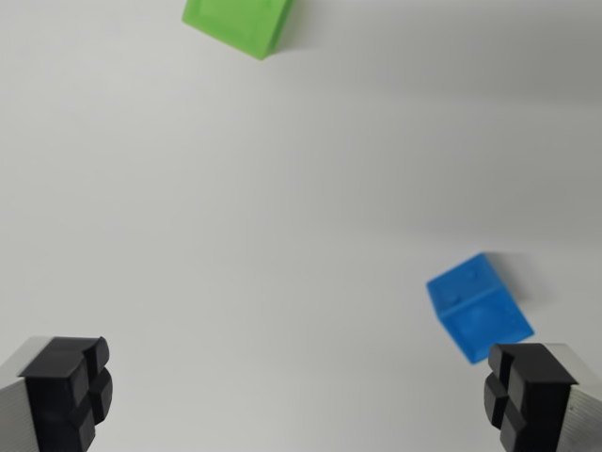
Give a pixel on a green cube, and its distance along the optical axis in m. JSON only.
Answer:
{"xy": [240, 24], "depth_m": 0.291}

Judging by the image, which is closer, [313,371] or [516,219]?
[516,219]

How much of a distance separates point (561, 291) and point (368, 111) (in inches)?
8.99

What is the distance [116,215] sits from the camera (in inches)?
15.66

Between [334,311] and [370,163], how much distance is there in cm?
13.9

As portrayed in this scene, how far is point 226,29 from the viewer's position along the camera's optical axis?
29.2cm

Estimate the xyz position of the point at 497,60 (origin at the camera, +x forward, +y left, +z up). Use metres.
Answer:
(0.340, -0.134, 0.118)

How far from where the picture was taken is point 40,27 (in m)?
0.344

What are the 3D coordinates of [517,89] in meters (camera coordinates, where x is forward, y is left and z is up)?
(0.347, -0.151, 0.099)

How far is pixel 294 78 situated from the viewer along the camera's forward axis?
1.149 ft

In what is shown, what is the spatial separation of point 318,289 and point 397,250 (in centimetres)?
7.7

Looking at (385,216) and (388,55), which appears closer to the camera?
(388,55)

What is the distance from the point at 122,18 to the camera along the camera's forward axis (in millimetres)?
339

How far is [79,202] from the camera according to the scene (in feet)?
1.295

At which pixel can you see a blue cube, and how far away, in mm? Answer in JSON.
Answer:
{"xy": [478, 306], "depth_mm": 363}

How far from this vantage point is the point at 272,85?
13.89 inches

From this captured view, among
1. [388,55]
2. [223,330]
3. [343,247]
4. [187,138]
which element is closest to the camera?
[388,55]

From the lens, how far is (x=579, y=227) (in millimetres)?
387

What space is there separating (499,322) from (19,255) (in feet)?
1.324
